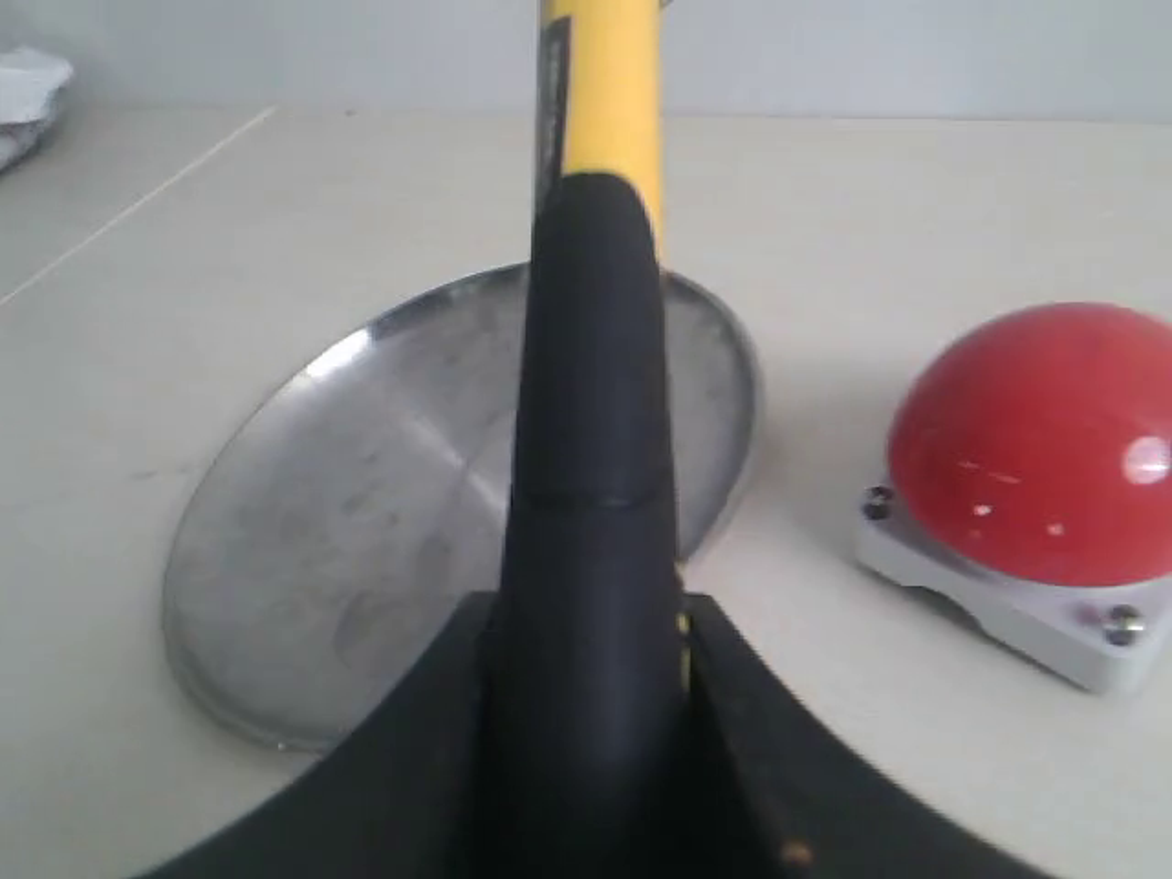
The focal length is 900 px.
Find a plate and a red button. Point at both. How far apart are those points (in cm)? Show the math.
Plate: at (368, 515), depth ~ 39.1 cm
Red button: at (1042, 440), depth ~ 23.5 cm
Difference across the image ~ 21.5 cm
Depth difference = 39.1 - 23.5 = 15.6 cm
Total distance = sqrt(difference across the image**2 + depth difference**2) = sqrt(21.5**2 + 15.6**2) = 26.6 cm
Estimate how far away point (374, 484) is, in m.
0.405
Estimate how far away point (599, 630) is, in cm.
8.6
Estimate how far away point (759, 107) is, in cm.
53.5
